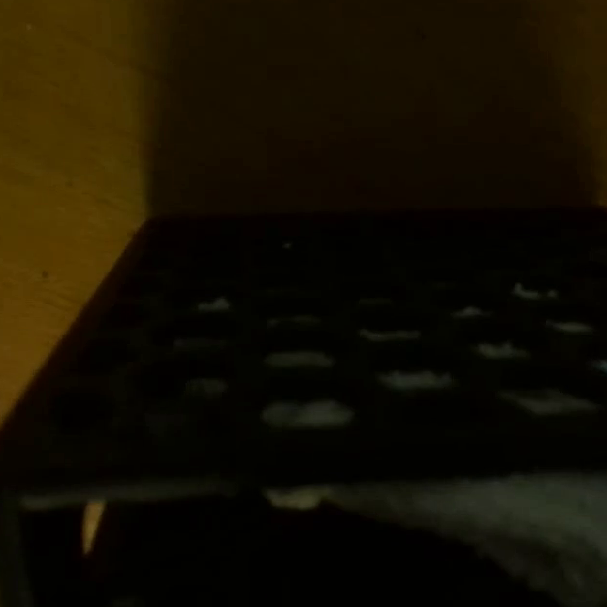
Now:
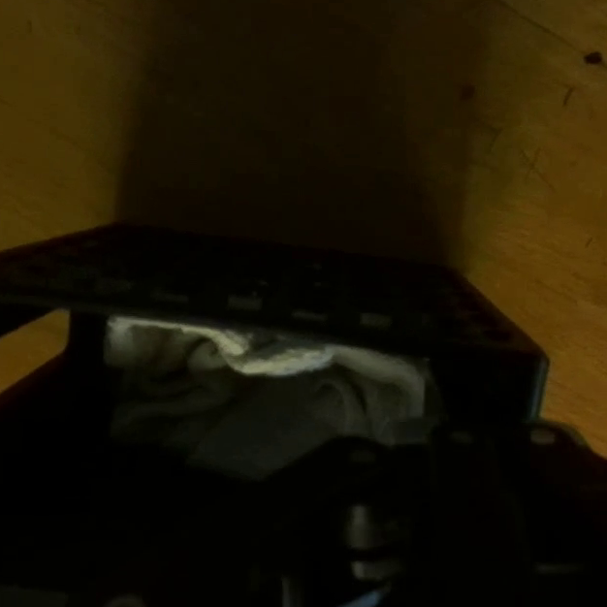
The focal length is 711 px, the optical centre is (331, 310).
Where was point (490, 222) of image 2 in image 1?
out of view
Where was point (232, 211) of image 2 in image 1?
[459, 206]
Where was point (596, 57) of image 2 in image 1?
out of view
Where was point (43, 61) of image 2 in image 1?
[200, 10]
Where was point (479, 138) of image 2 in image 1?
out of view
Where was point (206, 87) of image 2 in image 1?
[431, 38]
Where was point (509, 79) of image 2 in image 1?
out of view
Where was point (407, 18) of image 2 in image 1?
out of view
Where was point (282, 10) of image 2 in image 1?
out of view
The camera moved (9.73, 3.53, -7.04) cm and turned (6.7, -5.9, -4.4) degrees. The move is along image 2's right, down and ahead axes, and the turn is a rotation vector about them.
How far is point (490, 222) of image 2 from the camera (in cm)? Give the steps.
In image 1: out of view, so can't triangulate
Depth ≈ 27.1 cm
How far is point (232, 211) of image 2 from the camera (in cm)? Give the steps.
In image 1: (459, 206)
Lens distortion: small
With the camera's turn undone = (459, 206) rotated by (-6.7, 5.9, 4.4) degrees = (539, 301)
Disparity in x = 539 - 232 = 307 px
Pixels from centre = 539 - 331 = 208 px
Depth = (focal length · move right - pixels from centre · move ahead) / disparity = (711 · 9.73 - 208 · (-7.04)) / 307 = (6918.03 - (-1464.32)) / 307 = 8382.35 / 307 = 27.3 cm
